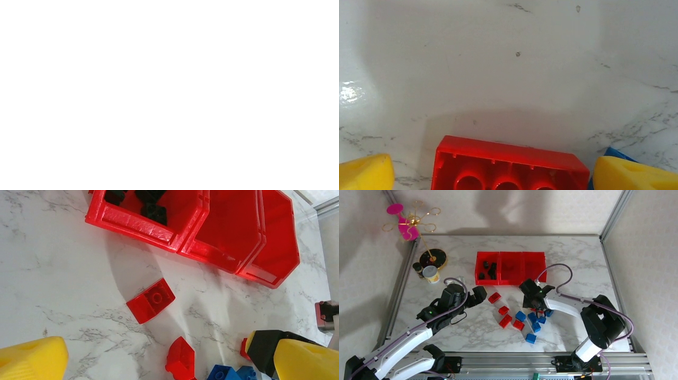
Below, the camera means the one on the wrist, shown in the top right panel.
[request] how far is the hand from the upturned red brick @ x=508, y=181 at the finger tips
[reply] about 0.011 m
